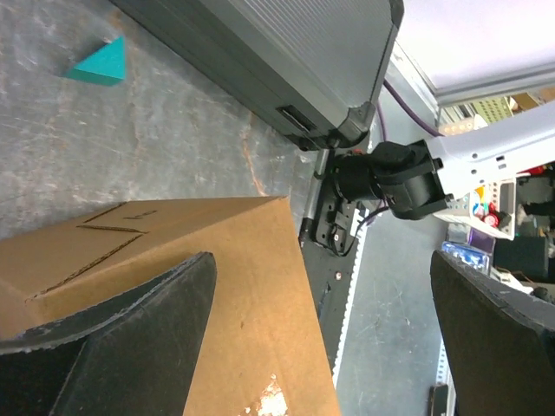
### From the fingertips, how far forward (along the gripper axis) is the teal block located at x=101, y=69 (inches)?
Close to 6.9in.

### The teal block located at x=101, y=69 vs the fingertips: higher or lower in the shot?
In the shot, the teal block located at x=101, y=69 appears higher than the fingertips.

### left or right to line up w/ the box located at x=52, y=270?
Left, no doubt.

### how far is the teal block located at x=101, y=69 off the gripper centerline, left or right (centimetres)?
Probably 16.3cm left.

